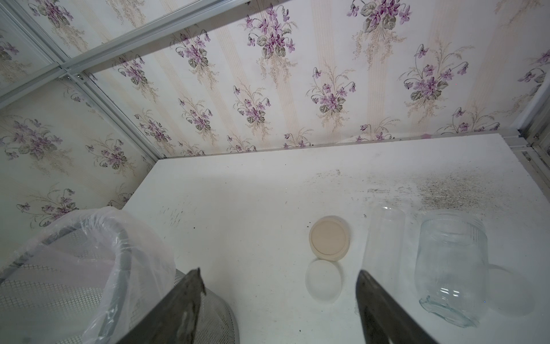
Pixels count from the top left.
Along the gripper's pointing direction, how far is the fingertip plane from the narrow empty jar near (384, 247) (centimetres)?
20.8 cm
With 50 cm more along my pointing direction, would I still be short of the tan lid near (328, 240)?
no
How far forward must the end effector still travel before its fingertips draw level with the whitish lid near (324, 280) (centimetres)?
17.7 cm
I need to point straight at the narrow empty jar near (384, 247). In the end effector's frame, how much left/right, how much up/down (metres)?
right by 0.203 m, down by 0.198 m
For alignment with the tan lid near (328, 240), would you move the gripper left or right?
right
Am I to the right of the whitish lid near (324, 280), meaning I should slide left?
no
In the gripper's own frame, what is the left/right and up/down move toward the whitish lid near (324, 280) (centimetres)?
right by 8.7 cm, down by 24.6 cm
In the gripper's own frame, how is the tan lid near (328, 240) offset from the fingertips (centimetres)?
right by 10.5 cm, down by 21.0 cm, forward by 23.6 cm
